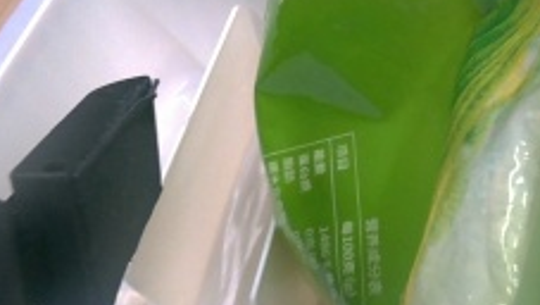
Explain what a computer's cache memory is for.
It keeps frequently used data close to the processor so it can be reached faster.
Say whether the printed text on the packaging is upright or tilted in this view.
tilted sideways
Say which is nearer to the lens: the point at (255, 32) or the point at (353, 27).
point at (353, 27)
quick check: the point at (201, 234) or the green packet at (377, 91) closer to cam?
green packet at (377, 91)
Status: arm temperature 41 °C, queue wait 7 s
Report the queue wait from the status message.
7 s
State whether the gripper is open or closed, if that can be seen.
can't tell from this view
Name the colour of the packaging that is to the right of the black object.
green
